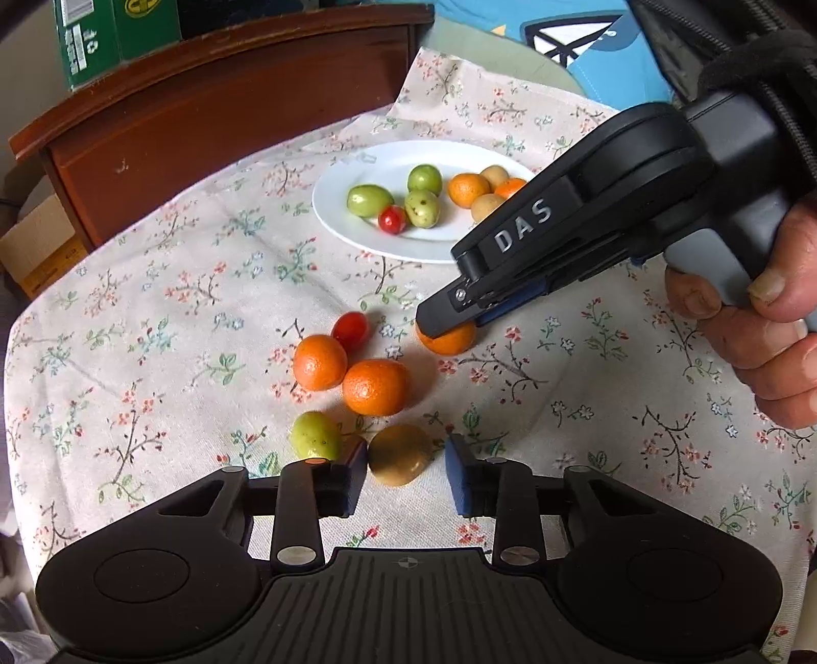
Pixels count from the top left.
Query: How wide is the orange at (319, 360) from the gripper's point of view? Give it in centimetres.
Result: 2.8 centimetres
